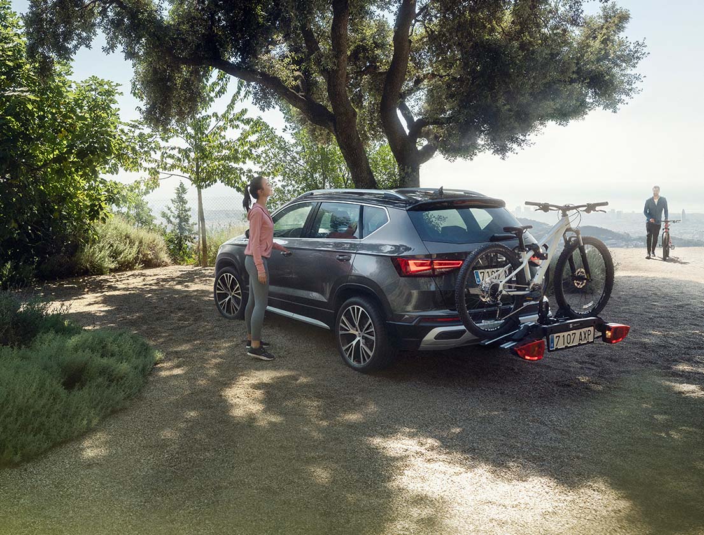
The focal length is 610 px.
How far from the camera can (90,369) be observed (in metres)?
5.88

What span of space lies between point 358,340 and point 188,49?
1053 cm

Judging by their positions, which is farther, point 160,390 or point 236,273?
point 236,273

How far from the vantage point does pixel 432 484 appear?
400 cm

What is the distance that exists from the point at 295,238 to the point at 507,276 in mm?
2840

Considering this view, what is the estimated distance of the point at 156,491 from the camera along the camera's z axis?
3904 mm

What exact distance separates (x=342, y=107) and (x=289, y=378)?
9400 mm

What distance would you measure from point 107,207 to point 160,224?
17.8 ft

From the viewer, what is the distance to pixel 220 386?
20.2 feet

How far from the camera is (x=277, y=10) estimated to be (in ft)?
47.1

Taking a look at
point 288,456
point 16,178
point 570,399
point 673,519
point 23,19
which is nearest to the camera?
point 673,519

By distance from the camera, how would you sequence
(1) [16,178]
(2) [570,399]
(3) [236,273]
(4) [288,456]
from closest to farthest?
1. (4) [288,456]
2. (2) [570,399]
3. (3) [236,273]
4. (1) [16,178]

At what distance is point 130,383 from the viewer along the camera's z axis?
5.90 m

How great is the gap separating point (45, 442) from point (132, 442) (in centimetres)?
61

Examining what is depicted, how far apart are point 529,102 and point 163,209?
61.6 feet

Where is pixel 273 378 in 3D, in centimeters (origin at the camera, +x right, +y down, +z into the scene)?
(-83, 117, 646)

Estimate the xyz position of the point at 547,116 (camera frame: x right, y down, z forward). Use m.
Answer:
(5.17, -3.98, 16.11)

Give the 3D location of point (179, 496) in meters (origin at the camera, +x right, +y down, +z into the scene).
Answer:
(-1.08, 1.44, 3.82)

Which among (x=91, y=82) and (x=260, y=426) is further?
(x=91, y=82)

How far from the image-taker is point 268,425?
199 inches

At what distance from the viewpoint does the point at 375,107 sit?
18891 millimetres

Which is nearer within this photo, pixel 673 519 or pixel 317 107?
pixel 673 519

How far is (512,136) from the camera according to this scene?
15711 mm
